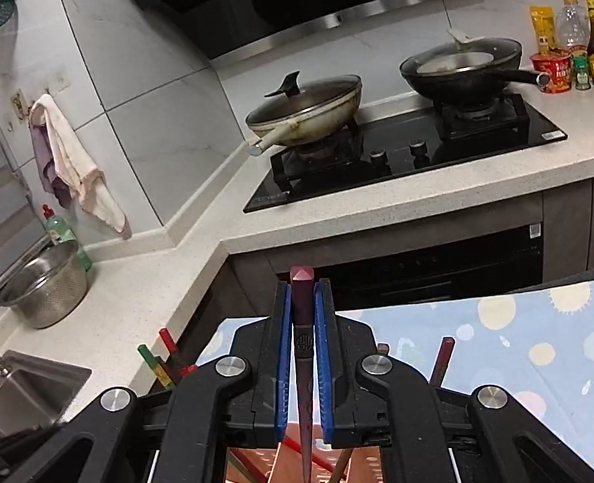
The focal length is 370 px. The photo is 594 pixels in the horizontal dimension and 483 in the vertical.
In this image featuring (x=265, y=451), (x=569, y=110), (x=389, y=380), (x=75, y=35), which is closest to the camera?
(x=389, y=380)

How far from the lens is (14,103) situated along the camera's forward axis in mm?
743

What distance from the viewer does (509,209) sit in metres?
0.631

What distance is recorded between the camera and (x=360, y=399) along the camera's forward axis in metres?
0.075

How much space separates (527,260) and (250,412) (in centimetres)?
79.3

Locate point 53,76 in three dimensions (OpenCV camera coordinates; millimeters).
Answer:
(-576, -366, 672)

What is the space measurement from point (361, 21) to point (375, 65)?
147mm

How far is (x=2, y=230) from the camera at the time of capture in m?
0.823

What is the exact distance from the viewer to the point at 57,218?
0.889 m

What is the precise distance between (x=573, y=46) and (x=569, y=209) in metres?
0.616

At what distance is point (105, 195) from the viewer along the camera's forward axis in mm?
815

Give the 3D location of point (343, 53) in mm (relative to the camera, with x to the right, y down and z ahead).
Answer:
(147, -585, 1058)

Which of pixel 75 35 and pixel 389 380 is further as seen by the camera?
pixel 75 35

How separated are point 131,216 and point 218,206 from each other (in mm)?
239

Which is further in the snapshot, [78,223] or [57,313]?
[78,223]

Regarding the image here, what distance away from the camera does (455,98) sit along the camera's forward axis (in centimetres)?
76.0

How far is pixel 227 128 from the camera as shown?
1209 millimetres
